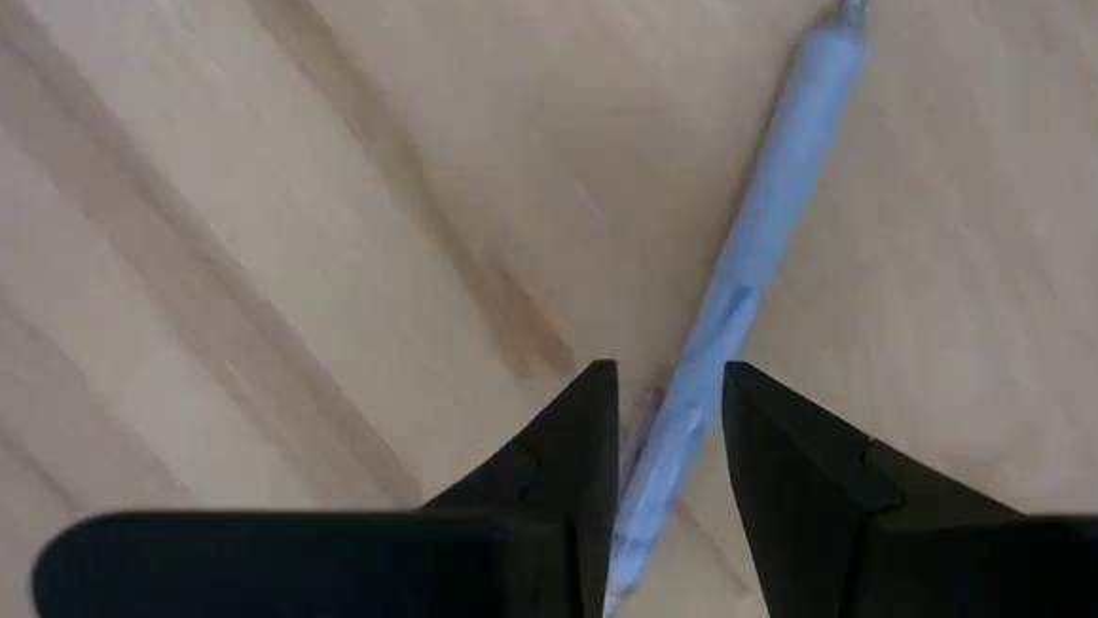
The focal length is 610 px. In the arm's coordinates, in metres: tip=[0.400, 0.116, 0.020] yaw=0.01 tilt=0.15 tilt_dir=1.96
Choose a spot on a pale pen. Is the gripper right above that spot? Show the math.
Pale pen: at (748, 277)
Where the gripper would land: (662, 336)
Offset right in the picture ≈ 0.017 m
Offset up in the picture ≈ 0.016 m
Picture right, in the arm's axes = (cos(yaw), sin(yaw)) = (cos(0.01), sin(0.01)) = (1.000, 0.010)
Picture up, in the arm's axes = (-sin(yaw), cos(yaw)) = (-0.010, 1.000)
Move = offset right · picture right + offset up · picture up = 0.017 · (1.000, 0.010) + 0.016 · (-0.010, 1.000) = (0.017, 0.016) m
Target = tip + move = (0.400, 0.116) + (0.017, 0.016) = (0.417, 0.132) m
Length of the move = √(0.017² + 0.016²) = 0.023 m
Lined up (within 0.02 m)? 0.023 ≥ 0.02, so no
